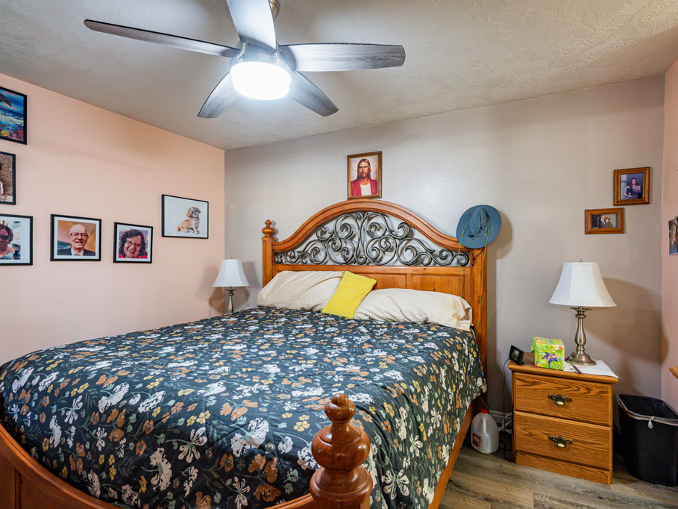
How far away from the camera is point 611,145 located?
2.44m

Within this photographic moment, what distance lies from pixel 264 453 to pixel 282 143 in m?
3.38

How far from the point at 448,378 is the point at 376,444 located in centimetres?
97

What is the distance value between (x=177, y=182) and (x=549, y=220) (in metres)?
3.43

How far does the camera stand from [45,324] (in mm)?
2674

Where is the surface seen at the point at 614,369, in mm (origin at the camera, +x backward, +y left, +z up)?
(-2401, -1910, -792)

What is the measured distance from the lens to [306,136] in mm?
3667

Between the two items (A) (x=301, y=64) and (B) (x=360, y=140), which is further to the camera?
(B) (x=360, y=140)

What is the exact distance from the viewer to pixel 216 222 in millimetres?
4116

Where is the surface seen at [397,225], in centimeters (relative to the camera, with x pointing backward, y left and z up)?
(-320, -54, 27)

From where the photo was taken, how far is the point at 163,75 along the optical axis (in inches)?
95.6

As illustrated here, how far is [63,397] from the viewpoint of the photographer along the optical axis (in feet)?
4.49

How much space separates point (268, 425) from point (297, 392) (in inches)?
10.1

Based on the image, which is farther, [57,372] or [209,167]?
[209,167]

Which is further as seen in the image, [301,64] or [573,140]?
[573,140]

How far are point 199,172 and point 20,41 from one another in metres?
1.89

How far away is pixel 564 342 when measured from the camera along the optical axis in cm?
254

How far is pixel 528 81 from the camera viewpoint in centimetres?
244

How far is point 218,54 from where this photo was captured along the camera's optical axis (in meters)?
1.70

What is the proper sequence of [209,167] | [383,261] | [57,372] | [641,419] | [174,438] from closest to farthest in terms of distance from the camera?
[174,438] → [57,372] → [641,419] → [383,261] → [209,167]

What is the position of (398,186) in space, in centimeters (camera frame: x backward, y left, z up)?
(-322, -55, 62)

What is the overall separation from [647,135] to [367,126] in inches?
83.5

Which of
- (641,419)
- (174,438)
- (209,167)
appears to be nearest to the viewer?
(174,438)
